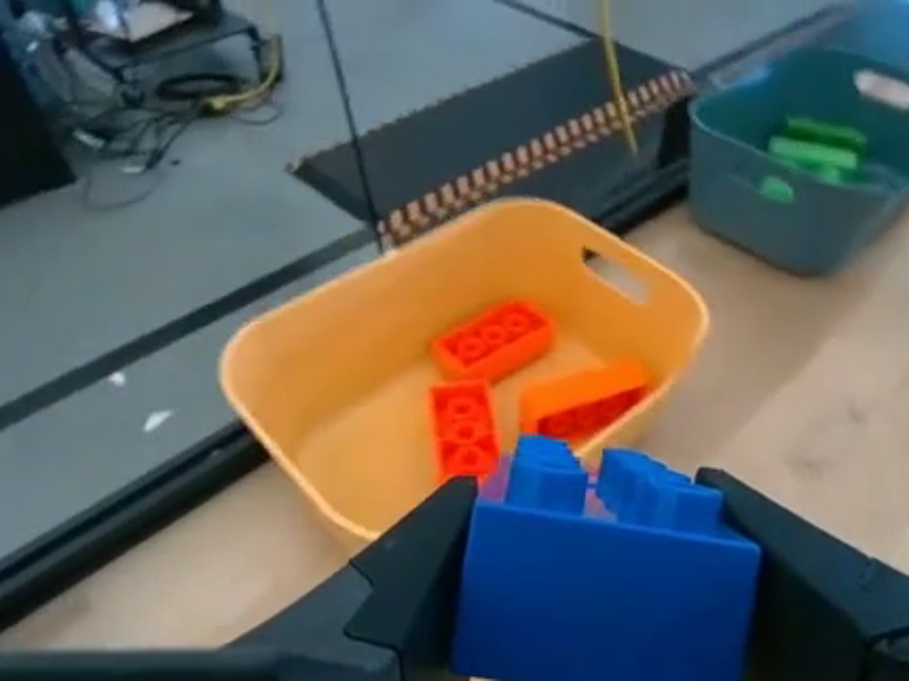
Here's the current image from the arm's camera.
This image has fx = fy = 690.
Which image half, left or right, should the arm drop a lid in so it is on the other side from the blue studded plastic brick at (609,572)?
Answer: left
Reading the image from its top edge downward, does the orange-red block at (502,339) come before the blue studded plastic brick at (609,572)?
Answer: yes
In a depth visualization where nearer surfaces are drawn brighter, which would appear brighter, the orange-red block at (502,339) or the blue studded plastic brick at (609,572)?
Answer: the blue studded plastic brick
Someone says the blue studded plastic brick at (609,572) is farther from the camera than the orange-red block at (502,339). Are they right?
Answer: no
